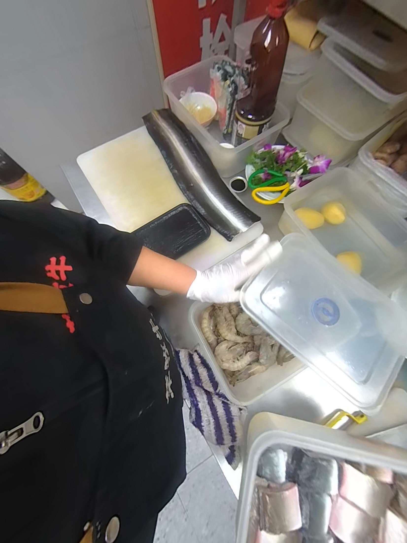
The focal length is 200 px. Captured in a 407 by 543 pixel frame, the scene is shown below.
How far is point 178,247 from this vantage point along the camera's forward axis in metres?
0.519

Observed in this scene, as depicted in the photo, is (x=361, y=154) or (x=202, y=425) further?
(x=361, y=154)

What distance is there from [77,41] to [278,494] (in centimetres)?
160.8

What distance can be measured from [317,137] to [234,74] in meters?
0.298

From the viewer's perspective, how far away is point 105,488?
158 mm

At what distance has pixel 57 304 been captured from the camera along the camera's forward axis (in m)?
0.177

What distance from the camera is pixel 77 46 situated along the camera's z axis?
2.913ft

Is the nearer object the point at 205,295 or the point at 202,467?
the point at 205,295

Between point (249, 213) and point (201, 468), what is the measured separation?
4.281ft

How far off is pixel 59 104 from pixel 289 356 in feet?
5.589

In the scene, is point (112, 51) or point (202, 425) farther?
point (112, 51)

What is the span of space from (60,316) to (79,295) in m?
0.027

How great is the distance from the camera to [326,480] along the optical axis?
0.973 feet

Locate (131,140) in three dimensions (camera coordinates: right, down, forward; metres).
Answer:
(-0.239, -0.432, 0.649)

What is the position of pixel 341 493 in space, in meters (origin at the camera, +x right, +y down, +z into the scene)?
(0.209, 0.336, 0.298)

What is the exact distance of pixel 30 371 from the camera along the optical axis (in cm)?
14.4

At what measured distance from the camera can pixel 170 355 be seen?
30.8 cm

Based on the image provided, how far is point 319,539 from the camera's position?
0.279 metres

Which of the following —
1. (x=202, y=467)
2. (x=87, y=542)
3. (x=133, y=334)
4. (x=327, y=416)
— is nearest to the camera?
(x=87, y=542)

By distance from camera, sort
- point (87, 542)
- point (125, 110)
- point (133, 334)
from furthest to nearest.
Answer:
point (125, 110)
point (133, 334)
point (87, 542)

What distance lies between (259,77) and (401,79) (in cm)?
33.0

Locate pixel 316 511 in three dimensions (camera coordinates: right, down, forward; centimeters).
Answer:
(16.5, 35.1, 28.7)

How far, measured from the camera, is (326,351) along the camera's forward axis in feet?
1.194
